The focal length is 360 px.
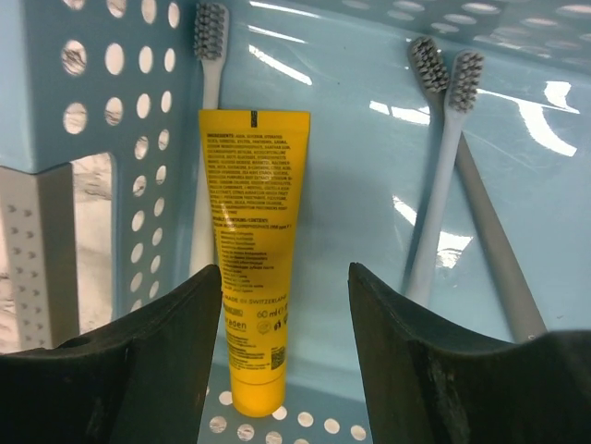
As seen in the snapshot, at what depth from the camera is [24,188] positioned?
0.087 metres

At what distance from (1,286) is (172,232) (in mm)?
131

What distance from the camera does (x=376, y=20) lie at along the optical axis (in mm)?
131

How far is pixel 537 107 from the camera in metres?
0.139

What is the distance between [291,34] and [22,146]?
0.100m

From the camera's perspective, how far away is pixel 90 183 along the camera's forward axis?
17.7cm

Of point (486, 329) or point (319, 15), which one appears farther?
point (486, 329)

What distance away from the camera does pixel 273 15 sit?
13.7cm

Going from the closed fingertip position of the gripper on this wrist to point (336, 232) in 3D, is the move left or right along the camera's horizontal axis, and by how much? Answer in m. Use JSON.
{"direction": "right", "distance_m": 0.024}

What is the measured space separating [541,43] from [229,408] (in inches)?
8.04

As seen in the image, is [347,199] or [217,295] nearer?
[217,295]

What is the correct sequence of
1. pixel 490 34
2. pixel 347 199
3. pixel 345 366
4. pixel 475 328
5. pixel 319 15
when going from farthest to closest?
pixel 345 366
pixel 475 328
pixel 347 199
pixel 319 15
pixel 490 34

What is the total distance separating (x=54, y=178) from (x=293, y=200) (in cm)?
8.9

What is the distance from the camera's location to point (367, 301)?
0.346 feet

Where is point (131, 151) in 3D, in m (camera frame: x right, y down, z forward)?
(-0.056, -0.025, 0.122)

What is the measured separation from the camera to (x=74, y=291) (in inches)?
4.33

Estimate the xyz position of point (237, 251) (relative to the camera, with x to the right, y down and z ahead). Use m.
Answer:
(-0.026, 0.012, 0.159)

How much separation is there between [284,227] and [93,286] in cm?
12.6

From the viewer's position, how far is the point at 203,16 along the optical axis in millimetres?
129

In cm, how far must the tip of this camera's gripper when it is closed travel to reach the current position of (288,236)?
1.8

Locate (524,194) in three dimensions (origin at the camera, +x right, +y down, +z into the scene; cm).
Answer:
(9.7, -1.3, 15.3)

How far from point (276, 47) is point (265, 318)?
11.5cm

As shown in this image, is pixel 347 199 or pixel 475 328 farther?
pixel 475 328

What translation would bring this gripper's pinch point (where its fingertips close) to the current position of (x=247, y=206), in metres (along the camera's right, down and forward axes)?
(-0.016, -0.027, 0.007)

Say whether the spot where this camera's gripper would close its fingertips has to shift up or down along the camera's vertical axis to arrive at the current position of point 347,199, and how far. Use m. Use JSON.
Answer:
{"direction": "up", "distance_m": 0.031}

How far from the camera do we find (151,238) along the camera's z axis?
0.504 ft

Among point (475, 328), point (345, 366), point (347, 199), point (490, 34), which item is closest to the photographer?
point (490, 34)
